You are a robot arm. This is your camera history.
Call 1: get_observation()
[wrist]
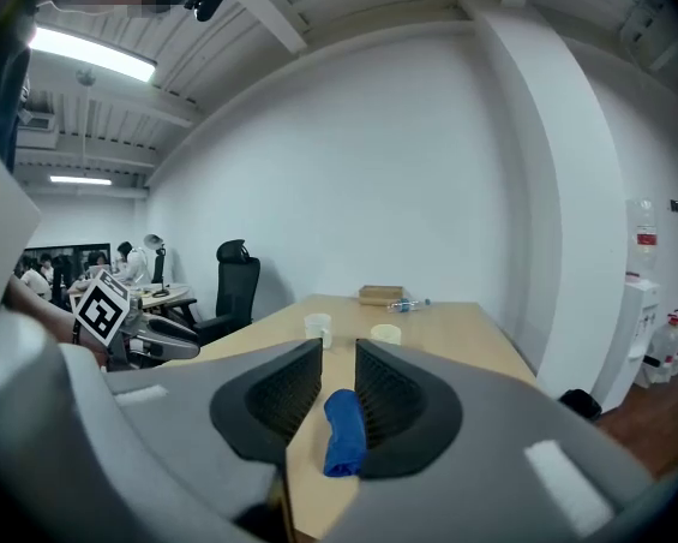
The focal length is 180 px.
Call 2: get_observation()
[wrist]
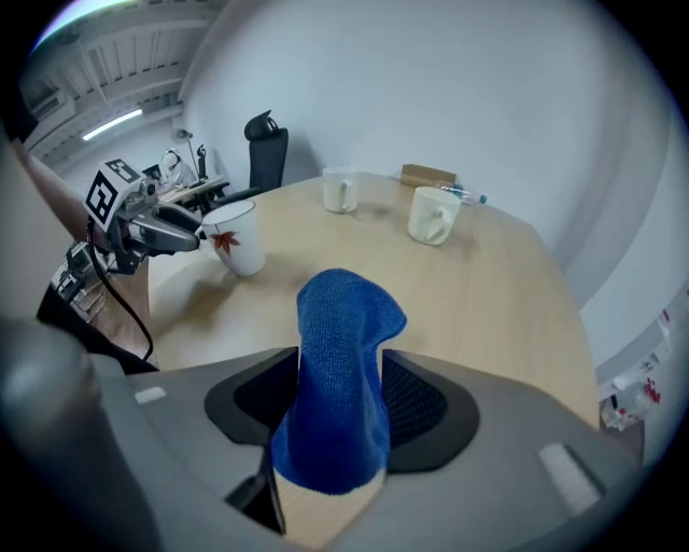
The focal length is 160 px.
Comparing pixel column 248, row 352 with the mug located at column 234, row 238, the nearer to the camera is pixel column 248, row 352.
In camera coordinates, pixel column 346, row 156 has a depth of 82.8 cm.
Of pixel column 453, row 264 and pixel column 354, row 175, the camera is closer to pixel column 453, row 264.
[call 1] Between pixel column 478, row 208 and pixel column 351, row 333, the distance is 85.8 cm.
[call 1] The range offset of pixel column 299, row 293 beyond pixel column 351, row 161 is 30.9 cm.
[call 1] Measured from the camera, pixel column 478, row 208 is 74.1 cm away.
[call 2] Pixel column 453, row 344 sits 15.0 cm from the camera.
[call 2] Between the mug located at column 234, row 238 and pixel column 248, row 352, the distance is 13.8 cm.
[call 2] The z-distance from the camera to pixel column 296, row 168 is 108.7 cm.
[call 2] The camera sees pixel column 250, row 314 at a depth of 17.8 cm.
